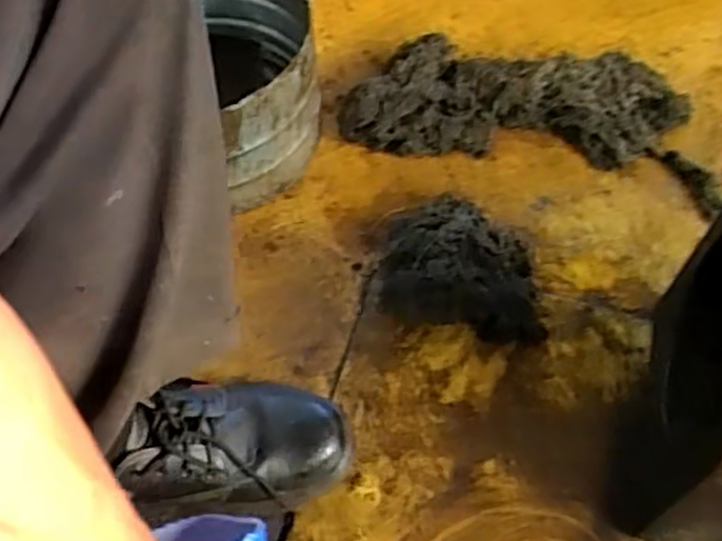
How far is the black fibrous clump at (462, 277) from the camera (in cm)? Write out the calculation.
Endpoints: (378, 268), (532, 268)
True span ≈ 14.5 cm
Apparent span = 532 − 378 = 154 px
Focal length ≈ 770 px
Distance = focal length × true span / apparent span = 770 × 14.5 / 154 = 72.5 cm
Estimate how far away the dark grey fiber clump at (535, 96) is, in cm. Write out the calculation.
Endpoints: (347, 92), (689, 114)
True span ≈ 38.0 cm
Apparent span = √((689 − 347)² + (114 − 92)²) = 343 px
Distance = focal length × true span / apparent span = 770 × 38.0 / 343 = 85.3 cm
